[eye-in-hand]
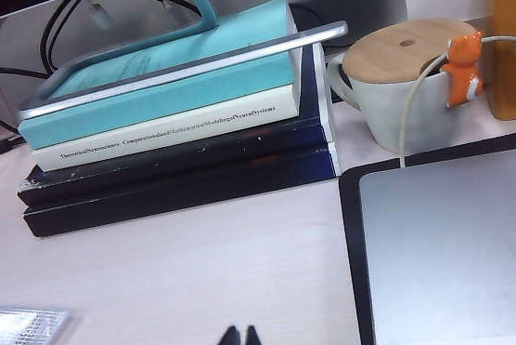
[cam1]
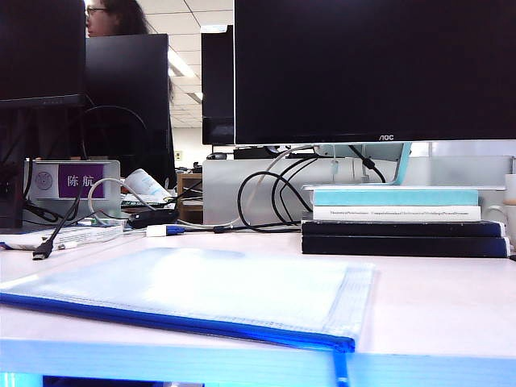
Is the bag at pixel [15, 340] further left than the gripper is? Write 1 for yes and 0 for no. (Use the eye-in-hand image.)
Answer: 1
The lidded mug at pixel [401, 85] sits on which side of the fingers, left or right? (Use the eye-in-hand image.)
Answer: right
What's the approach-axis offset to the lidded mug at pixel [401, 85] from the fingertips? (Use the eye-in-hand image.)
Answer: 22.6 centimeters
